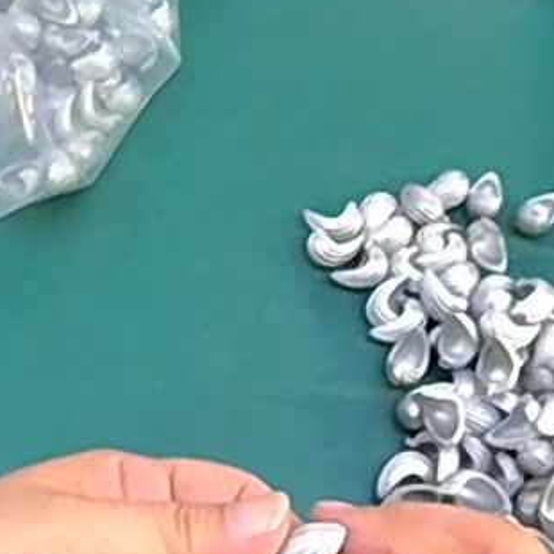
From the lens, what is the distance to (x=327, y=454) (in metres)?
0.33

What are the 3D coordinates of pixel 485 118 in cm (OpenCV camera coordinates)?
(8.0, -6.1, 40.7)

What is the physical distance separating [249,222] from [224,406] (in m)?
0.07

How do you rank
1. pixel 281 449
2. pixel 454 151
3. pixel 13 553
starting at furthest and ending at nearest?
pixel 454 151 → pixel 281 449 → pixel 13 553

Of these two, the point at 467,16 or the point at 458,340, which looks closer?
the point at 458,340

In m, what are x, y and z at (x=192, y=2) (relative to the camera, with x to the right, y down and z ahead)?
(-0.035, -0.110, 0.405)

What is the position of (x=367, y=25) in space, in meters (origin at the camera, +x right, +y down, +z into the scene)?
(0.036, -0.103, 0.425)

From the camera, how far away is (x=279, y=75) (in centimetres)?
40.1

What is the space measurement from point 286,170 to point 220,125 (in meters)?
0.03

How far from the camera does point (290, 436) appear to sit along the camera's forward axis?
33.2cm

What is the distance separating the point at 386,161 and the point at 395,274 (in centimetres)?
5.6

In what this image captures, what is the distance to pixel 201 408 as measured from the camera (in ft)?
1.09

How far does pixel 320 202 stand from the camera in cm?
37.4

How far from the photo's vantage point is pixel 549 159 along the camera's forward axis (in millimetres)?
398

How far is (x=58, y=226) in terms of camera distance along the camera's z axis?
1.159 feet

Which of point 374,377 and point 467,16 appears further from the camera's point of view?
point 467,16

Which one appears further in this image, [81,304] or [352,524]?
[81,304]

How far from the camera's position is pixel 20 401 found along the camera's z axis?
32.2cm

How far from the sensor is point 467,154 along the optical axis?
15.59 inches

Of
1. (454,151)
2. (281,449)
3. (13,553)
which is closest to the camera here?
(13,553)

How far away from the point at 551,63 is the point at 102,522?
0.29m

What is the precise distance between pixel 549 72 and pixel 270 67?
113 millimetres

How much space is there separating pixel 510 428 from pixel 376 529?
0.361 ft
